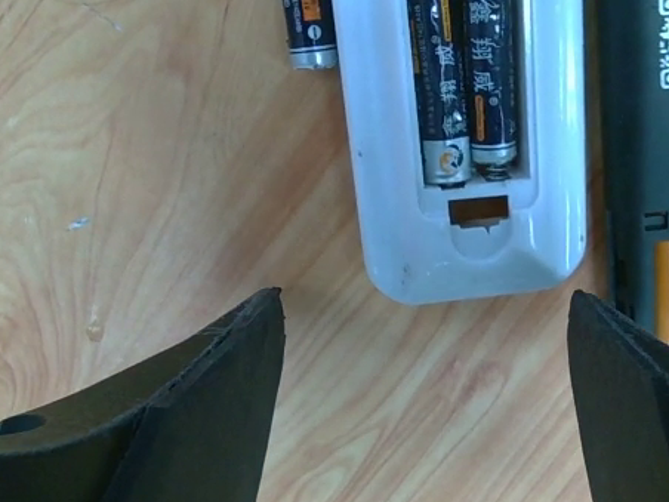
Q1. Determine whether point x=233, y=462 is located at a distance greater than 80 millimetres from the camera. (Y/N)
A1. Y

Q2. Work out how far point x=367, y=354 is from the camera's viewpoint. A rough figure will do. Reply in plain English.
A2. Point x=367, y=354 appears at a camera distance of 16 centimetres.

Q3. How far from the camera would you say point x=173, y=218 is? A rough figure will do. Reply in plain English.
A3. Point x=173, y=218 sits 15 centimetres from the camera.

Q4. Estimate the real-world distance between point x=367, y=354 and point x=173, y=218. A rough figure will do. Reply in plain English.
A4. The distance of point x=367, y=354 from point x=173, y=218 is about 6 centimetres.

